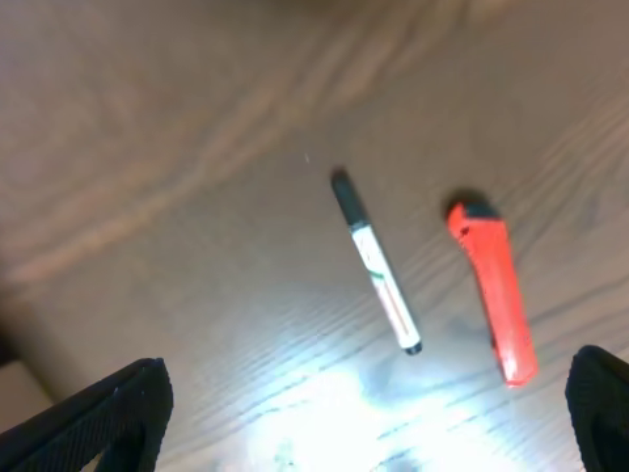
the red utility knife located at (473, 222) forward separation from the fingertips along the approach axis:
20.7 centimetres.
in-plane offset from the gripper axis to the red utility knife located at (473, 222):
Right 8.3 centimetres, then down 4.7 centimetres.
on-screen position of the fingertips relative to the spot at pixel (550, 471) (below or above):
Above.
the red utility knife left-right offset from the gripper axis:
Right 8.3 centimetres.
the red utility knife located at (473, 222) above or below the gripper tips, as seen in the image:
Above.
